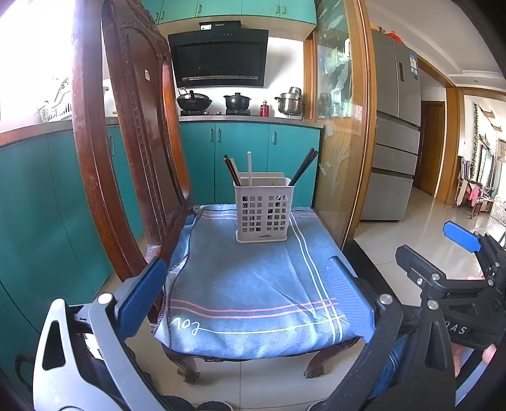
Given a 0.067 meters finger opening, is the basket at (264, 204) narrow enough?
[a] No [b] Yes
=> a
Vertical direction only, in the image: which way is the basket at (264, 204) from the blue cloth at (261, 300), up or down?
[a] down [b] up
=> b
